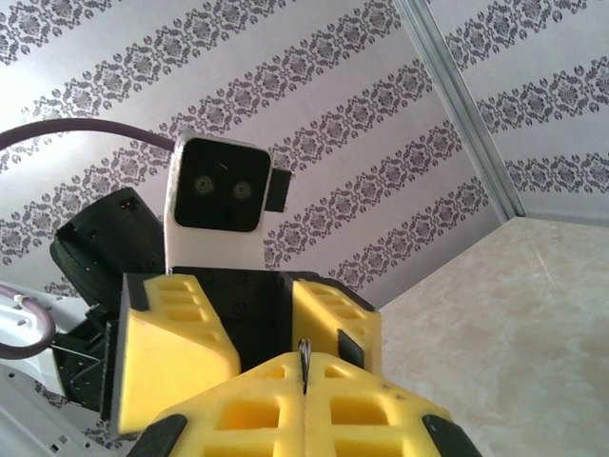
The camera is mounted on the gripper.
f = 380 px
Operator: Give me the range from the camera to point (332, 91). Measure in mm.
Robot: 711 millimetres
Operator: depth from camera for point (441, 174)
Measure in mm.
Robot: 771 millimetres
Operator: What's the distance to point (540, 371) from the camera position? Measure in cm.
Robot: 40.7 centimetres
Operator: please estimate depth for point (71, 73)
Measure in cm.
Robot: 63.0 centimetres
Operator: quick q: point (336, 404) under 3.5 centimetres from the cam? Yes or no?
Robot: no
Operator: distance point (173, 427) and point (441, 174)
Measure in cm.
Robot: 78.7 centimetres
